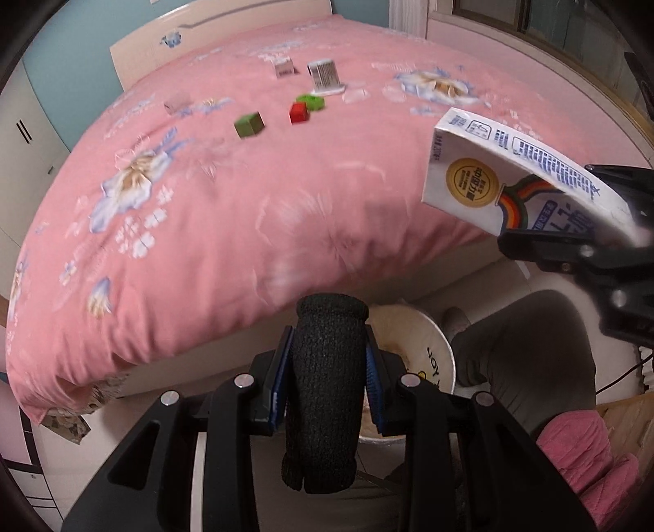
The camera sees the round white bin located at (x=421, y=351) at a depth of 51 centimeters.
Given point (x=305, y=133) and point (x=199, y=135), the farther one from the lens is point (x=199, y=135).
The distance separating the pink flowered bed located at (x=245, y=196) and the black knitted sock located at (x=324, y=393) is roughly 19 centimeters.
